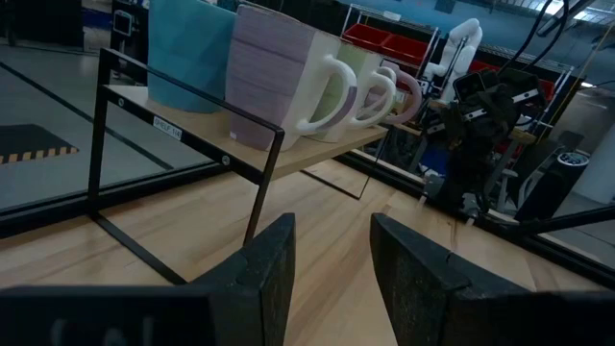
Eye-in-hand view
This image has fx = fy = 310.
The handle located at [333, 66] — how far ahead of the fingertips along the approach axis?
Still 151 millimeters.
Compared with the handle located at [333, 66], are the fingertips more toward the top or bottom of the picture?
The fingertips are closer to the bottom edge than the handle located at [333, 66].
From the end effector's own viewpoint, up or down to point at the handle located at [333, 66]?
Looks like up.
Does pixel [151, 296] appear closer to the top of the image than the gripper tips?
No.
